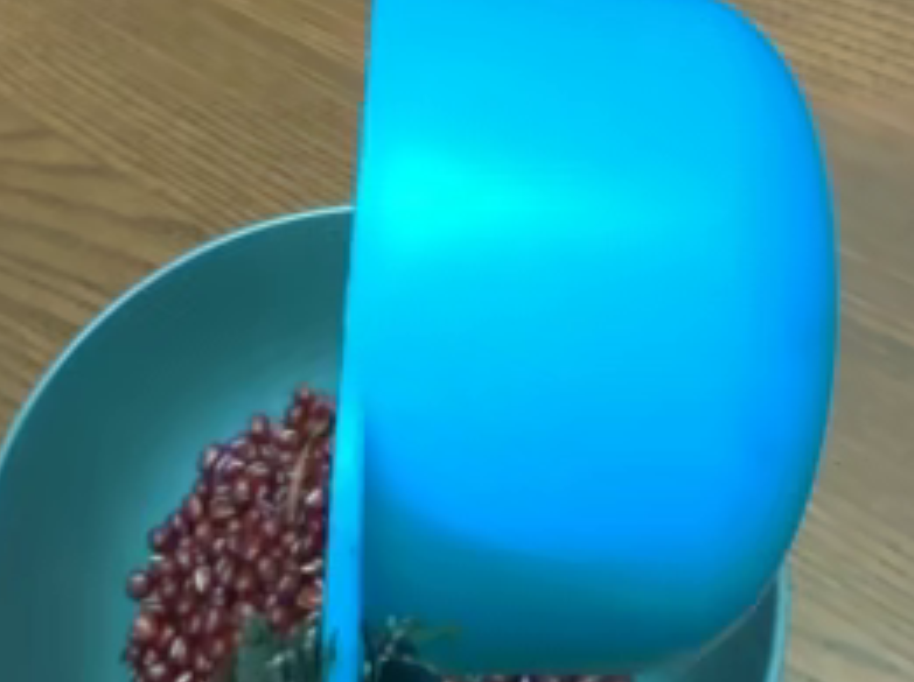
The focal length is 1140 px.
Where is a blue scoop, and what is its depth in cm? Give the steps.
Position in the image: (593, 267)
Edges: (342, 395), (820, 435)
Size in the image = √((820 − 342)² + (435 − 395)²) = 480 px
Real size ≈ 4.3 cm
Depth = focal length × real size ÷ size in the image = 1140 × 4.3 ÷ 480 = 10.2 cm
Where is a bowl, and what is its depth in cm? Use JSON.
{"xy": [197, 354], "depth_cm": 29.2}
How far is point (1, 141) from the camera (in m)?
0.441
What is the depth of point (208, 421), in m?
0.304
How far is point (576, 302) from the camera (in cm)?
9.4
